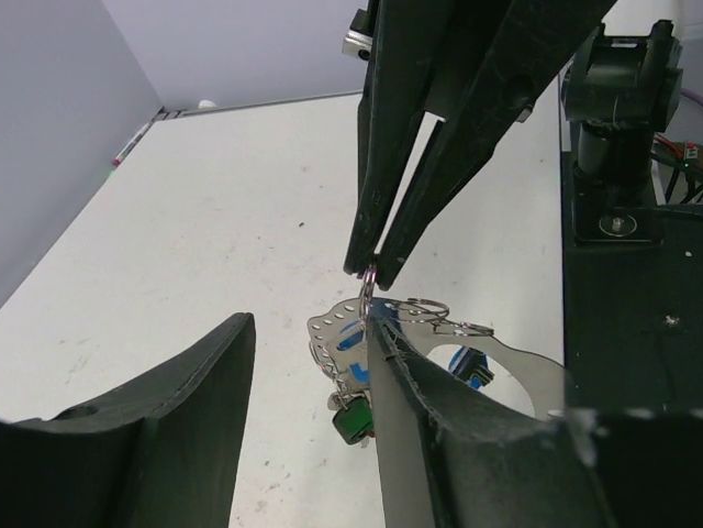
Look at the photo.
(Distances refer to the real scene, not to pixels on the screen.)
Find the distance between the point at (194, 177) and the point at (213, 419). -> 27.0 in
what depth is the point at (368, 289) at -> 7.0 in
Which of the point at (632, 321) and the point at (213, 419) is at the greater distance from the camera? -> the point at (632, 321)
